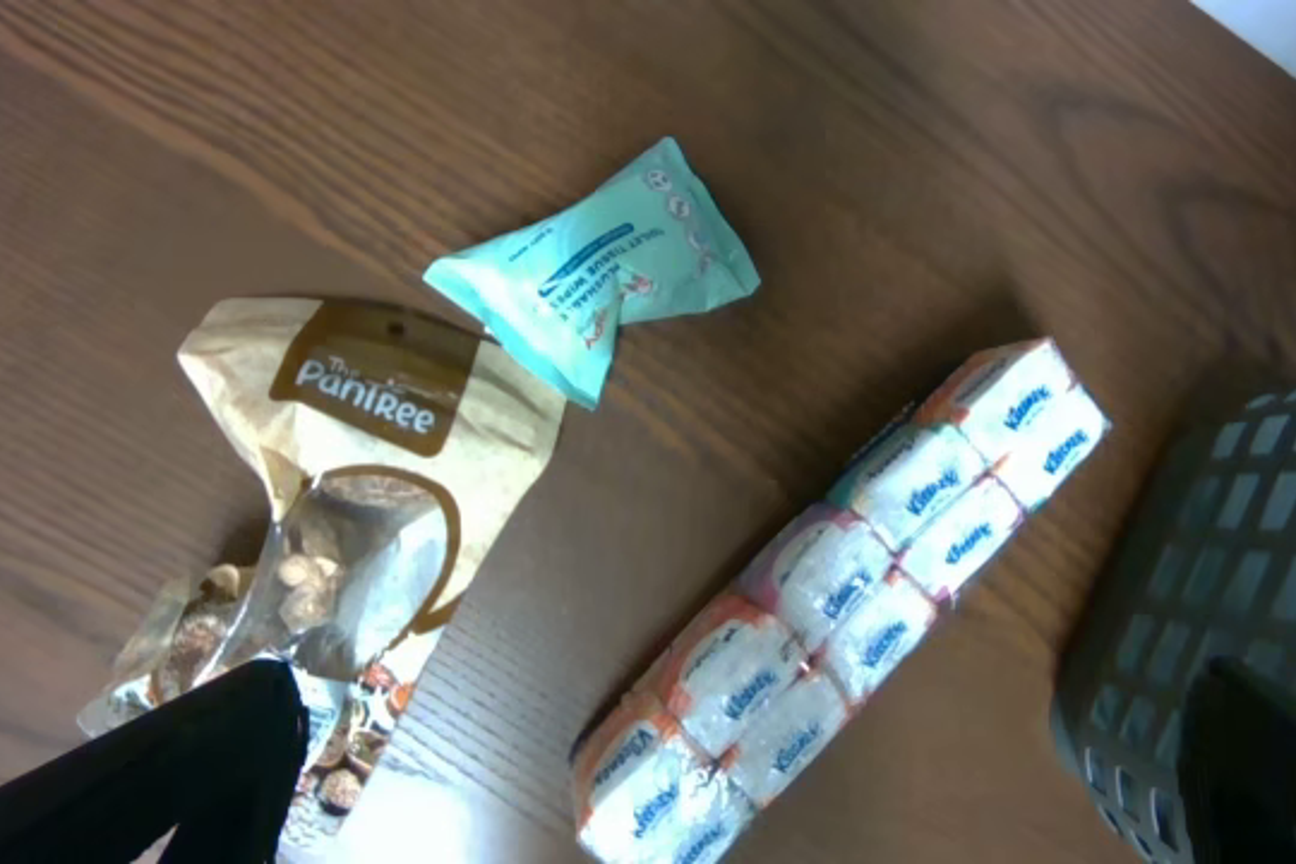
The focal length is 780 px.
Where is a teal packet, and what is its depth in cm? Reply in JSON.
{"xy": [632, 260], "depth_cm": 32.4}
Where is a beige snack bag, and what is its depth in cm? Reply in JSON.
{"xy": [387, 418], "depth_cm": 31.0}
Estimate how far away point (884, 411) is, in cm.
38.6
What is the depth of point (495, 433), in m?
0.33
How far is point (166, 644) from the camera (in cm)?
27.8
